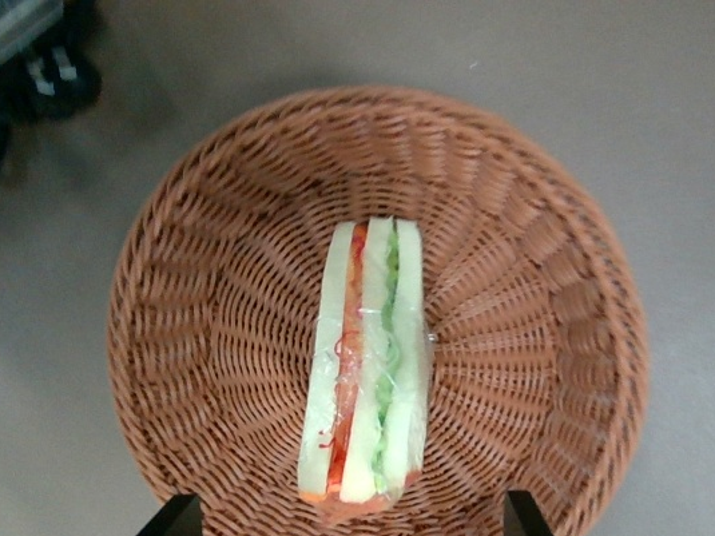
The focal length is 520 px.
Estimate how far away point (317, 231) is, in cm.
30.5
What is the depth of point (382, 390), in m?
0.225
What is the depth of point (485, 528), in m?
0.313
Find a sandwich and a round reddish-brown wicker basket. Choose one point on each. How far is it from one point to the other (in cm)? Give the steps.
Sandwich: at (365, 411), depth ≈ 21.8 cm
Round reddish-brown wicker basket: at (537, 397), depth ≈ 31.1 cm
Difference across the image ≈ 9.2 cm
Depth difference = 31.1 − 21.8 = 9.3 cm
Straight-line distance = √(difference across the image² + depth difference²) = √(9.2² + 9.3²) = 13.1 cm
